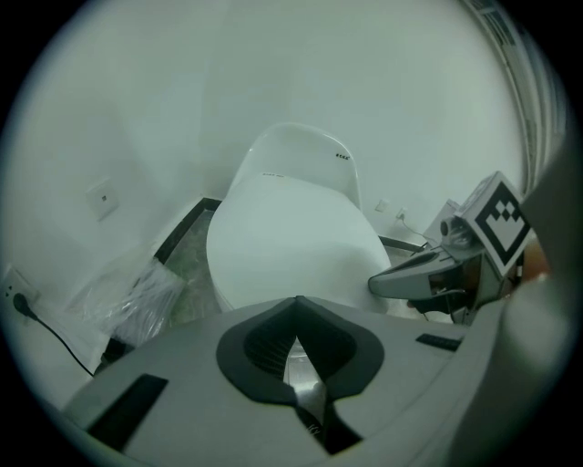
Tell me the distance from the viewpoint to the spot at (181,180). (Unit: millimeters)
542 mm.

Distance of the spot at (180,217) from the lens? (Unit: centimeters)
59.2 cm.

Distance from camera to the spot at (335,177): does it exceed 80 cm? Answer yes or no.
No.

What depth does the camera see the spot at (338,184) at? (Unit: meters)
0.438 m.

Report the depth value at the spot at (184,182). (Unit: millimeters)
569 mm.

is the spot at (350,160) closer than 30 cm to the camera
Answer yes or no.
No.

